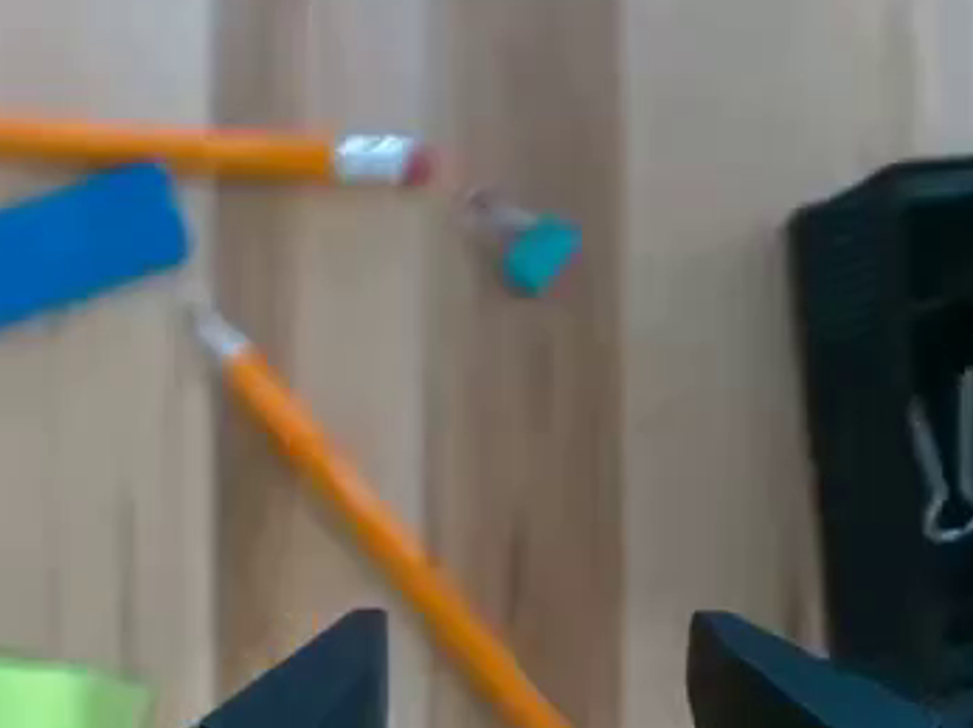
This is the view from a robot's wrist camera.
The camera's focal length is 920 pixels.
Query: Is it false that the blue eraser at (x=54, y=248) sits left of the photo's centre?
Result: No
Query: Quick one: tapping the blue eraser at (x=54, y=248) to move it nearer the binder clip at (x=946, y=431). right or left side, as seen in the image?
Result: Left
Query: Setting something down next to the orange pencil at (x=448, y=645) but not between the binder clip at (x=946, y=431) and the orange pencil at (x=448, y=645), which side of the orange pencil at (x=448, y=645) should it go, right or left?
Result: Left
Query: Trimming the image from the bottom edge upward, which of the binder clip at (x=946, y=431) or the orange pencil at (x=448, y=645) stays visible longer?
Result: The binder clip
